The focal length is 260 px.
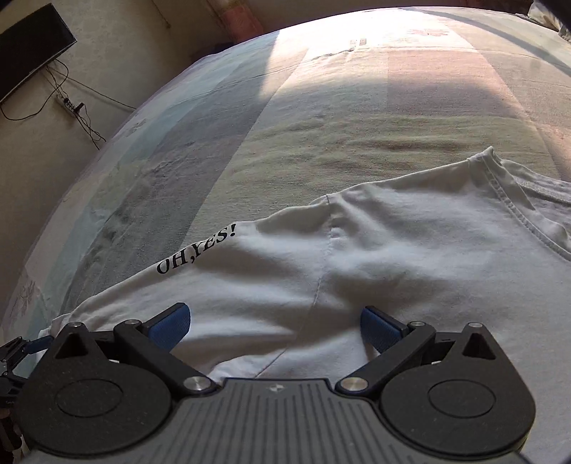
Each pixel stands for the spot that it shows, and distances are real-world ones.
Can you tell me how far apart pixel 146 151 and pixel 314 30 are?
0.752 metres

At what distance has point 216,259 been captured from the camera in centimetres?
21.7

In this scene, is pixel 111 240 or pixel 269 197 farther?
pixel 111 240

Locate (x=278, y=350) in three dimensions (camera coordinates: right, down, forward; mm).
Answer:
(2, 64, 153)

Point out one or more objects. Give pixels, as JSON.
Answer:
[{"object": "television", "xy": [28, 50]}]

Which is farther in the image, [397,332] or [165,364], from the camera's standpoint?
[397,332]

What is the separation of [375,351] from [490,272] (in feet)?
0.290

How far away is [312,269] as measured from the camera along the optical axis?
0.177 metres

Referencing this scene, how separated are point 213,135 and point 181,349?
1.040ft

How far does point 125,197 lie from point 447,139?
18.04 inches

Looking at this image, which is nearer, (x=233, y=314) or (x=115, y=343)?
(x=115, y=343)

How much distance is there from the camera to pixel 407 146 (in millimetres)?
211

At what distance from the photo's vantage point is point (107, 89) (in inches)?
50.01

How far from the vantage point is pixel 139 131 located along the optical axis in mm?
644

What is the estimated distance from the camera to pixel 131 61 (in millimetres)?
1364

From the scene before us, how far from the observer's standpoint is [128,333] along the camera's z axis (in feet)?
0.249

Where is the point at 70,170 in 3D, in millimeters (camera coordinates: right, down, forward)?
(-1191, -434, 1162)

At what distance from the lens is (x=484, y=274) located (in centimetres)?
12.6
